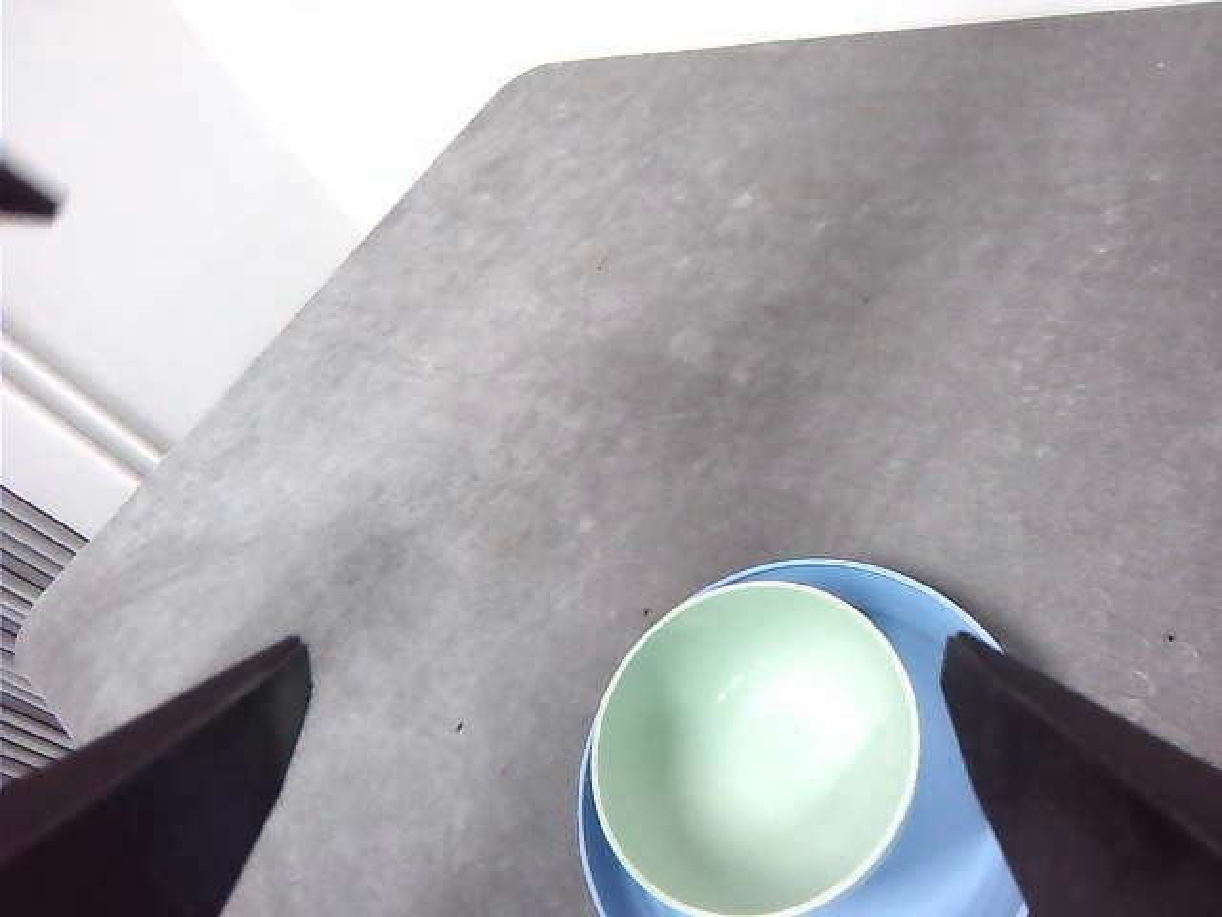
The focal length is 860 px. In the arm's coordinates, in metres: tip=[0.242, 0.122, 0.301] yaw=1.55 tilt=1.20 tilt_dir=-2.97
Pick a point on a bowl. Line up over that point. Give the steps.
Bowl: pixel (757, 744)
Where the gripper would land: below the image
Gap right in the image ≈ -0.062 m
Gap up in the image ≈ 0.119 m
Image right, in the arm's axes = (cos(yaw), sin(yaw)) = (cos(1.55), sin(1.55)) = (0.021, 1.000)
Image up, in the arm's axes = (-sin(yaw), cos(yaw)) = (-1.000, 0.021)
Move = gap right × image right + gap up × image up = -0.062 × (0.021, 1.000) + 0.119 × (-1.000, 0.021) = (-0.120, -0.060) m
New position = tip + move = (0.242, 0.122) + (-0.120, -0.060) = (0.122, 0.062) m
Length of the move = √((-0.120)² + (-0.060)²) = 0.134 m
Lined up to begin with (within 0.02 m)? 0.134 ≥ 0.02, so no
